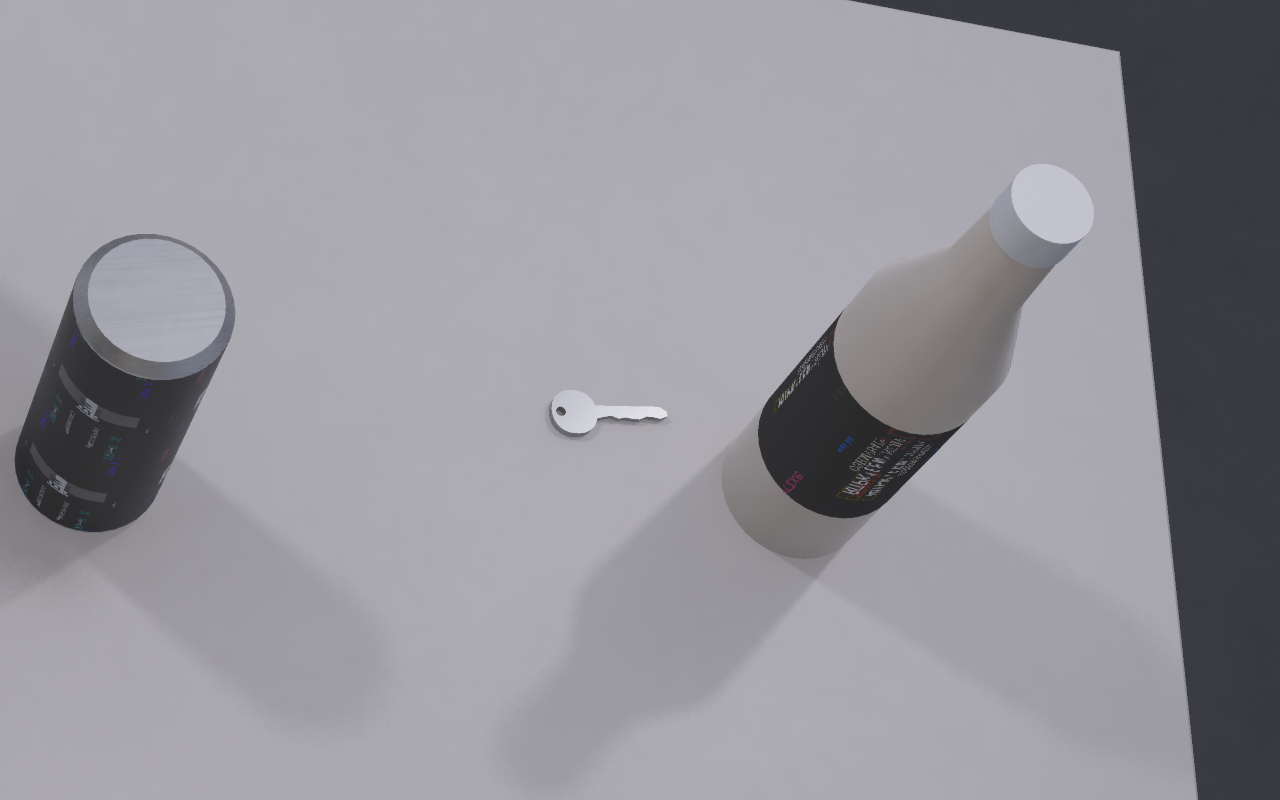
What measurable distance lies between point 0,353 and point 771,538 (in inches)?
11.80

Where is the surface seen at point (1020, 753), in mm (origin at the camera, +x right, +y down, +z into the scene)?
(148, 137, 1151)

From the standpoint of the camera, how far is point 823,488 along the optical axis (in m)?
1.104

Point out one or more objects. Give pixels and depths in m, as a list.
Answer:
- key (589, 414): 1.149 m
- bottle (899, 372): 1.033 m

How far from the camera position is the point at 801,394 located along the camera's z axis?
3.570 ft

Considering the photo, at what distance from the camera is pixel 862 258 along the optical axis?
4.033 ft

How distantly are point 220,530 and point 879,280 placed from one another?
0.256 meters

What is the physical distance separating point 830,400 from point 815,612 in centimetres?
11.4

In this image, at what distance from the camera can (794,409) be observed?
1.094 metres

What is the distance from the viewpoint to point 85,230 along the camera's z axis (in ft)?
3.658

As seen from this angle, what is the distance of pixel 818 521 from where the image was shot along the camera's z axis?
1.126 meters

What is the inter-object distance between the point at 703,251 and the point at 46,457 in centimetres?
30.4

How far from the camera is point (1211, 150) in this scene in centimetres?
227.3

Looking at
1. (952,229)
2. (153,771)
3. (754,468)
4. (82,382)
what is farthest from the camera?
(952,229)

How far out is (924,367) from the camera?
1.029 meters

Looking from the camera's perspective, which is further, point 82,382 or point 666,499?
point 666,499

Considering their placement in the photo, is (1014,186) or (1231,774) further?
(1231,774)

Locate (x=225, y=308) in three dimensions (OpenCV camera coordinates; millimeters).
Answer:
(-135, -30, 967)
